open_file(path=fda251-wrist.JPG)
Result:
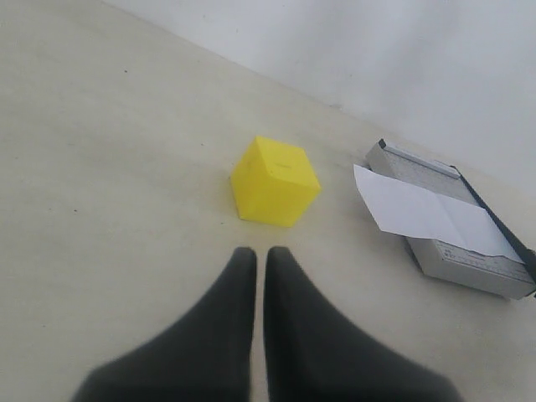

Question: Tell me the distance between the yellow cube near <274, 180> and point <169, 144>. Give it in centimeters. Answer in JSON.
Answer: {"value_cm": 13.0}

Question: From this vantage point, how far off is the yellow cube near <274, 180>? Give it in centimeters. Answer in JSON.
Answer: {"value_cm": 36.3}

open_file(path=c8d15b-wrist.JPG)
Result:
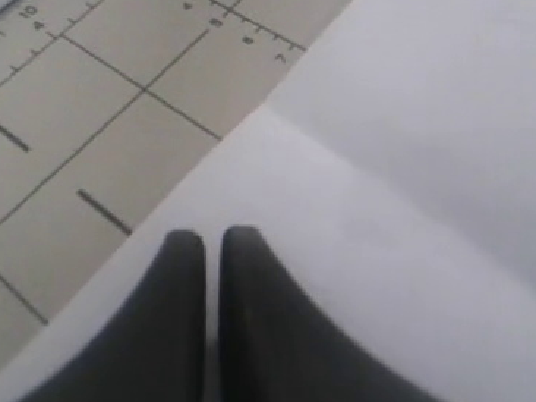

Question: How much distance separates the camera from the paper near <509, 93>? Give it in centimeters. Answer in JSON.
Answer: {"value_cm": 14.9}

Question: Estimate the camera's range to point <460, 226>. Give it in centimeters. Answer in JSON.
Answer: {"value_cm": 13.6}

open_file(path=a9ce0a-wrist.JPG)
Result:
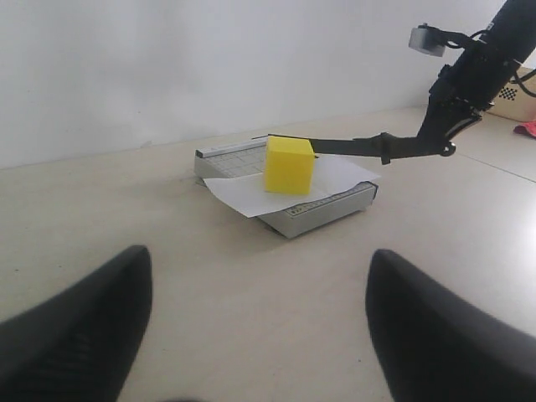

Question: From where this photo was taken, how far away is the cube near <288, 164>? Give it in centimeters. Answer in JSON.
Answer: {"value_cm": 53.5}

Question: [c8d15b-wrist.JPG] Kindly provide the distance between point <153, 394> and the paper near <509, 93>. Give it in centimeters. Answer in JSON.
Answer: {"value_cm": 10.8}

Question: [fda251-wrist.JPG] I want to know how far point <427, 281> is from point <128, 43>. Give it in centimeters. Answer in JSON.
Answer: {"value_cm": 48.0}

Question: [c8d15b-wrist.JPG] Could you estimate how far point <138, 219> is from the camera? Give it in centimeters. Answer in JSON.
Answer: {"value_cm": 14.6}

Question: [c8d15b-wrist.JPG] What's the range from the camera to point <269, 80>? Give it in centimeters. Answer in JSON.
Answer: {"value_cm": 16.1}

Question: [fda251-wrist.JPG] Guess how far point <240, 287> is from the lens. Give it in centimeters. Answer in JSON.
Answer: {"value_cm": 9.0}

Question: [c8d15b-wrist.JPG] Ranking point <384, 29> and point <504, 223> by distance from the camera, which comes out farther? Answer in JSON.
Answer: {"value": "point <384, 29>"}

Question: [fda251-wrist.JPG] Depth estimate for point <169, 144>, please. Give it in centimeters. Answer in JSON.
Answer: {"value_cm": 42.5}

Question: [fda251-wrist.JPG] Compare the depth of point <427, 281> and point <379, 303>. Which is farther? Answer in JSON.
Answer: {"value": "point <427, 281>"}

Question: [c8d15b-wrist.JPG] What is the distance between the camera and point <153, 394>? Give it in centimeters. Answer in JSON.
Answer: {"value_cm": 6.9}

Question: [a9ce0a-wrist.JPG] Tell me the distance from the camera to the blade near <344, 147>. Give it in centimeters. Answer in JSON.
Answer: {"value_cm": 62.1}

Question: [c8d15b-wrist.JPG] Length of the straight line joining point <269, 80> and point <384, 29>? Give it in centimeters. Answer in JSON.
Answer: {"value_cm": 2.9}

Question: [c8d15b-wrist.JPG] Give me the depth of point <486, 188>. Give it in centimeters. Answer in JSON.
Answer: {"value_cm": 13.9}

